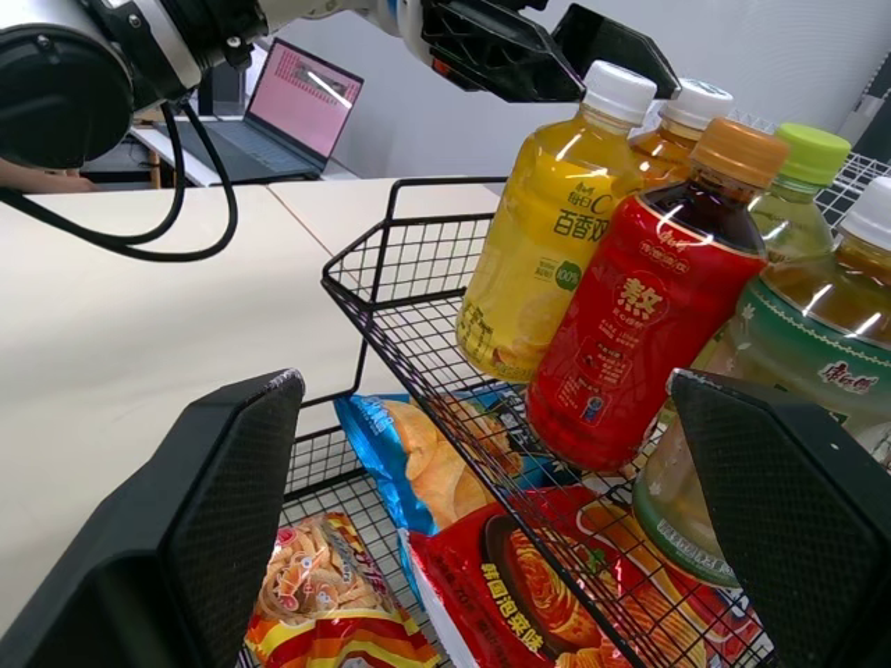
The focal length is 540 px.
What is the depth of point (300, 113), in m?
1.21
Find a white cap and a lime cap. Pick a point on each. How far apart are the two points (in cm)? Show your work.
White cap: at (620, 93), depth ≈ 19.9 cm
Lime cap: at (817, 152), depth ≈ 20.1 cm
Offset across the image ≈ 7.8 cm
Depth offset = 20.1 − 19.9 = 0.2 cm
Total distance = √(offset across the image² + depth offset²) = √(7.8² + 0.2²) = 7.8 cm
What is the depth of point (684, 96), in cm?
23.8
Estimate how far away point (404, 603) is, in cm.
32.8
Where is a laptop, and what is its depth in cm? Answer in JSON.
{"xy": [286, 138], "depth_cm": 122.9}
